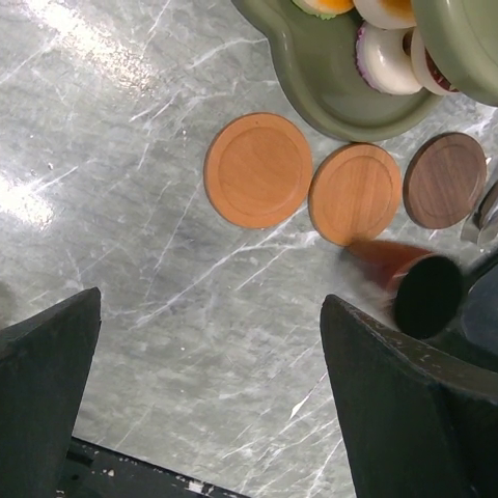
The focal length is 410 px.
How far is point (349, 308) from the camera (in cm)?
12.2
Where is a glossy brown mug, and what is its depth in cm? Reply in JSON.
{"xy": [421, 280], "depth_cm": 30.1}
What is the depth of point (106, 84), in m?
0.274
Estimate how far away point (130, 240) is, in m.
0.313
